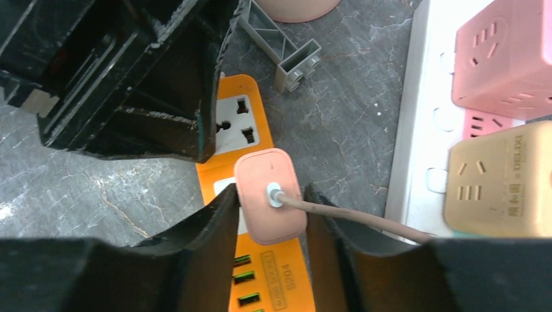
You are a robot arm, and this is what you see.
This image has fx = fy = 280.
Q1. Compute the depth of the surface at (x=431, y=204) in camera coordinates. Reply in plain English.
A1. As far as I can tell, the surface at (x=431, y=204) is 17.6 centimetres from the camera.

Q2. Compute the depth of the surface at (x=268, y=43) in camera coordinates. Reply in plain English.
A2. As far as I can tell, the surface at (x=268, y=43) is 20.0 centimetres from the camera.

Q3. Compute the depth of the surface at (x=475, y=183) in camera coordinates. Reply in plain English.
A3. As far as I can tell, the surface at (x=475, y=183) is 15.3 centimetres from the camera.

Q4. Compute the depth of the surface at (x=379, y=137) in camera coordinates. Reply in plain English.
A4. As far as I can tell, the surface at (x=379, y=137) is 21.3 centimetres from the camera.

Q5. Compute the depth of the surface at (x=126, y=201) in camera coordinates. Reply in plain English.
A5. As far as I can tell, the surface at (x=126, y=201) is 19.2 centimetres from the camera.

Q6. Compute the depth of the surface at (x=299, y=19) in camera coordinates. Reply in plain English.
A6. As far as I can tell, the surface at (x=299, y=19) is 21.6 centimetres from the camera.

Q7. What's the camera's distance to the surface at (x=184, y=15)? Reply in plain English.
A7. The surface at (x=184, y=15) appears at a camera distance of 8.2 centimetres.

